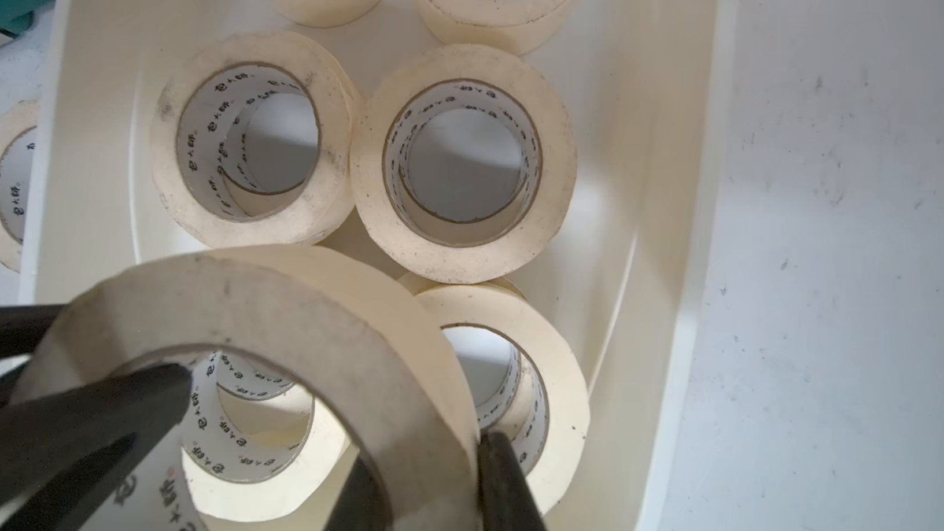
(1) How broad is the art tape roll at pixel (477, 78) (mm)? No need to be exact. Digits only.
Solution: 115
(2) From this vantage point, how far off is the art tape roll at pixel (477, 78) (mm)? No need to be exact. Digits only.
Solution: 201
